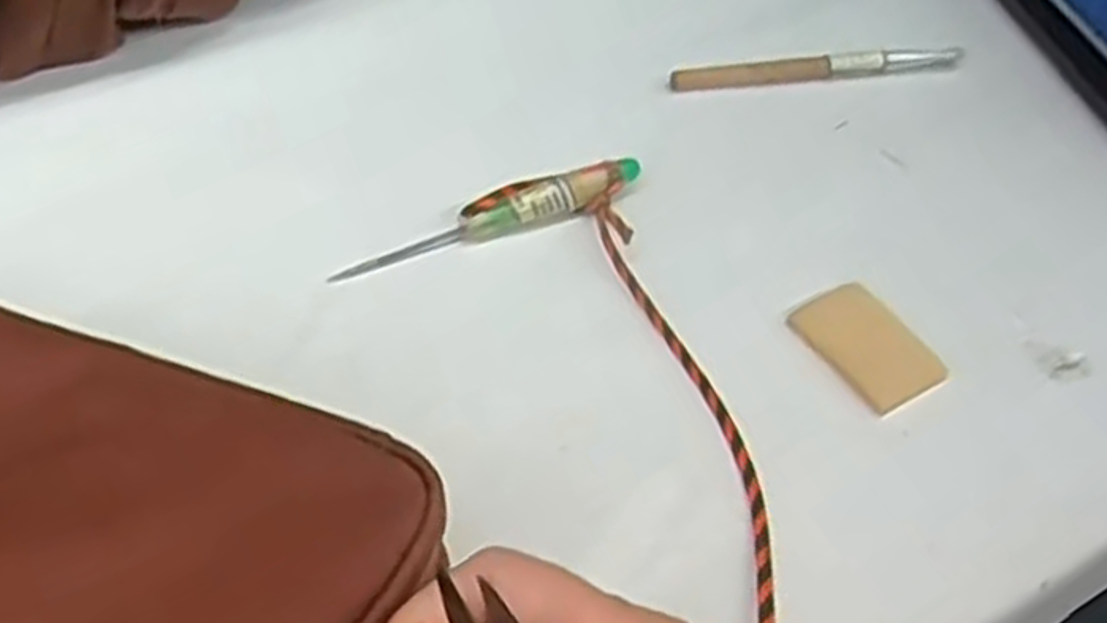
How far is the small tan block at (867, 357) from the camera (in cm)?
38.5
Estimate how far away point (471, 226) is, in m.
0.394
